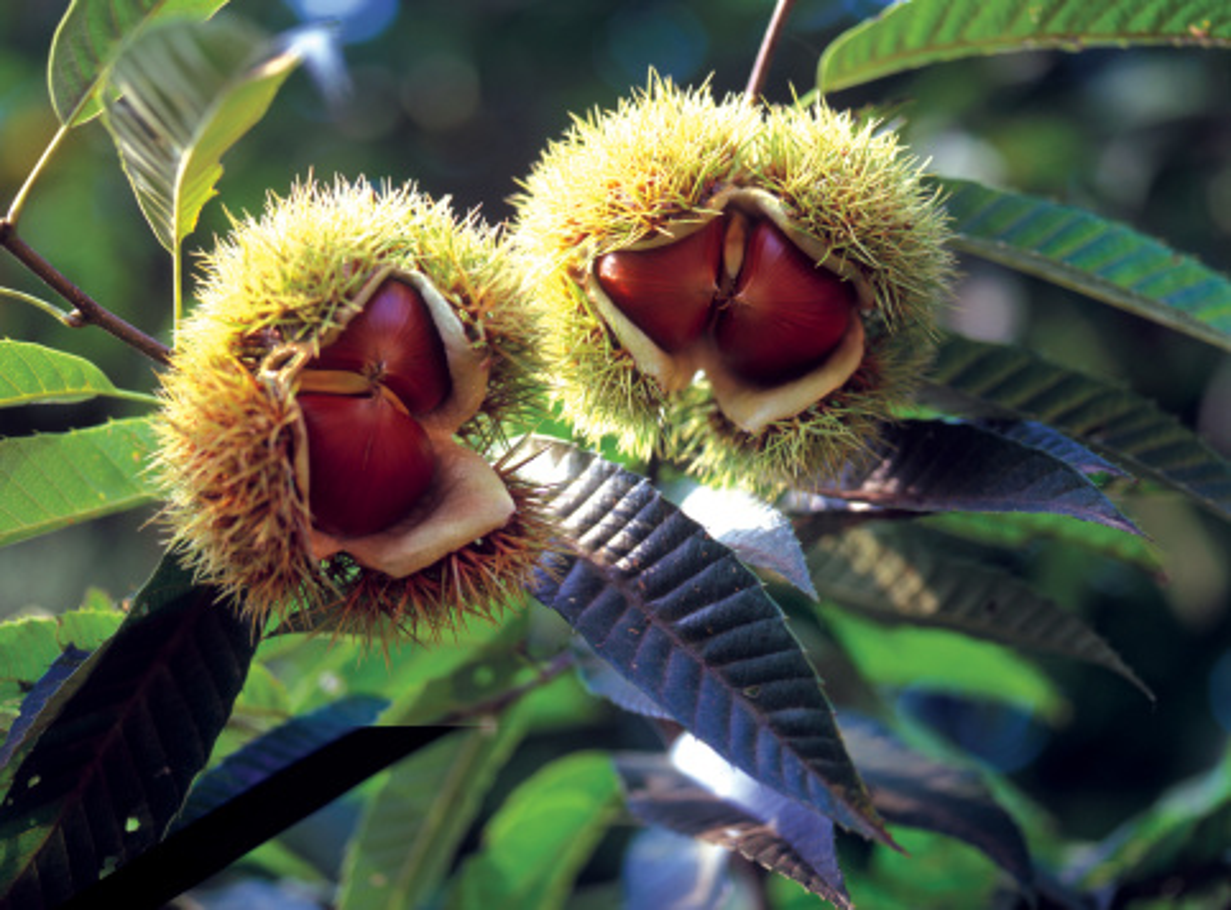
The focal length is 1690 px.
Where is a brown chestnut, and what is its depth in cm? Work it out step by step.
Pixel: (782, 310)
Opposite edges: (762, 384), (795, 246)
Span in pixels = √((795 − 762)² + (384 − 246)²) = 142 px
Real span ≈ 2.8 cm
Depth = focal length × real span ÷ span in pixels = 1690 × 2.8 ÷ 142 = 33.3 cm
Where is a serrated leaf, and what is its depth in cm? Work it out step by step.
Pixel: (690, 632)
Opposite edges: (537, 458), (879, 837)
Span in pixels = √((879 − 537)² + (837 − 458)²) = 510 px
Real span ≈ 8.8 cm
Depth = focal length × real span ÷ span in pixels = 1690 × 8.8 ÷ 510 = 29.2 cm
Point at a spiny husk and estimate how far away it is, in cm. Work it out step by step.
Pixel: (266, 417)
Opposite edges: (282, 612), (363, 182)
Span in pixels = √((363 − 282)² + (612 − 182)²) = 438 px
Real span ≈ 7.6 cm
Depth = focal length × real span ÷ span in pixels = 1690 × 7.6 ÷ 438 = 29.3 cm
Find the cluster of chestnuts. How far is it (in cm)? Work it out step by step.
Pixel: (578, 305)
Opposite edges: (164, 481), (938, 213)
Span in pixels = √((938 − 164)² + (481 − 213)²) = 819 px
Real span ≈ 15.4 cm
Depth = focal length × real span ÷ span in pixels = 1690 × 15.4 ÷ 819 = 31.8 cm
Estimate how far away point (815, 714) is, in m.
0.279
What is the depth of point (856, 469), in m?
0.350
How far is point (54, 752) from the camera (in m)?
0.299
